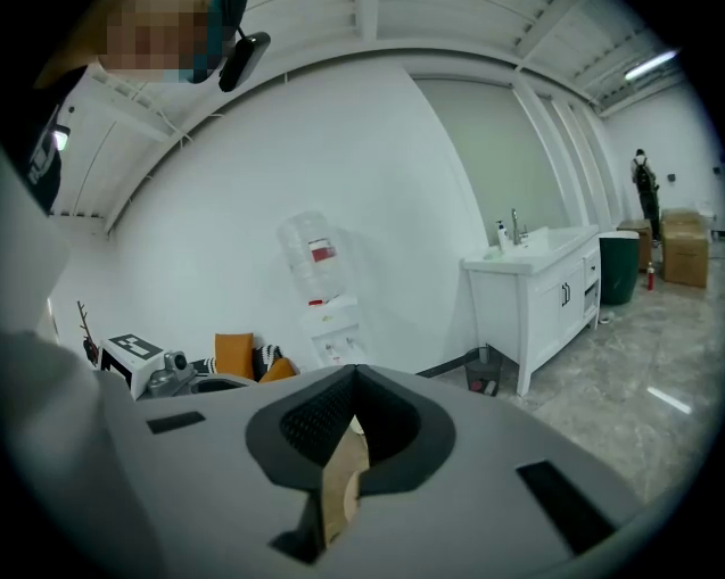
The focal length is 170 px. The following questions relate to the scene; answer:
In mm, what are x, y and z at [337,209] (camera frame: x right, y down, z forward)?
(-154, -493, 991)

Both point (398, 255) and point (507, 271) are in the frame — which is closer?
point (507, 271)

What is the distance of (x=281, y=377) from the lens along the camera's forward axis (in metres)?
1.022

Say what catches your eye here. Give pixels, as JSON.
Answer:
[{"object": "water dispenser", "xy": [322, 288]}]

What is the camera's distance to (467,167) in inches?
41.10

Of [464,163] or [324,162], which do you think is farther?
[464,163]

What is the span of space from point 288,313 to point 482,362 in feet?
4.877

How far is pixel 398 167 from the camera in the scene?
940 mm

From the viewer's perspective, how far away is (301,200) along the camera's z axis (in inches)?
38.50

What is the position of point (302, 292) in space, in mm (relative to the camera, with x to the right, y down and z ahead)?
(-311, 19, 854)

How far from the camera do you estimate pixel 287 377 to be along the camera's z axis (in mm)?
1082

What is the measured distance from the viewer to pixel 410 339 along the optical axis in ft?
3.727

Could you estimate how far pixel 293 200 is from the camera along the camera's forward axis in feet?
3.205

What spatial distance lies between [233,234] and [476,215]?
1.694m

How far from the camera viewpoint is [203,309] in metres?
1.107

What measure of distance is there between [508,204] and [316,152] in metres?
1.549

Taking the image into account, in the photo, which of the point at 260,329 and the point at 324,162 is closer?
the point at 324,162

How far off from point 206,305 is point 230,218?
0.724m
